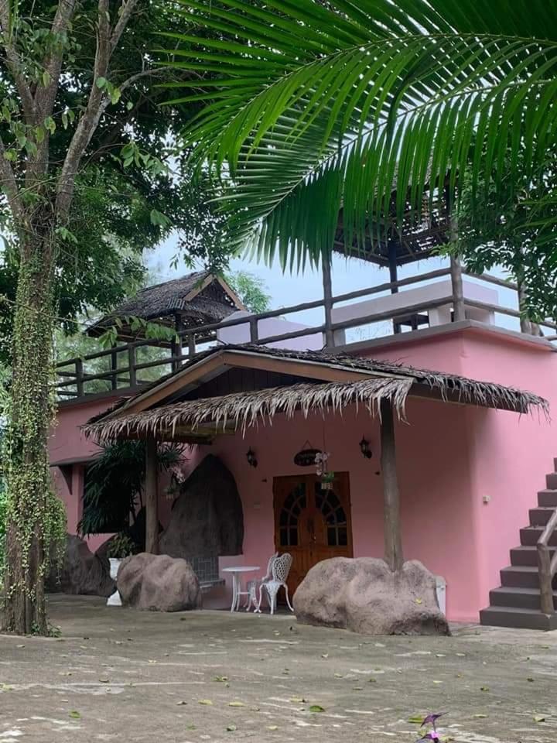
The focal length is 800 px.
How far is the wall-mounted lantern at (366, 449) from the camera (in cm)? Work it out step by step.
Endpoints: (364, 436), (368, 460)
True size ≈ 33.8 cm
Size in pixels = √((368 - 364)² + (460 - 436)²) = 24 px
Distance from the camera = focal length · true size / size in pixels = 800 · 33.8 / 24 = 1126.7 cm
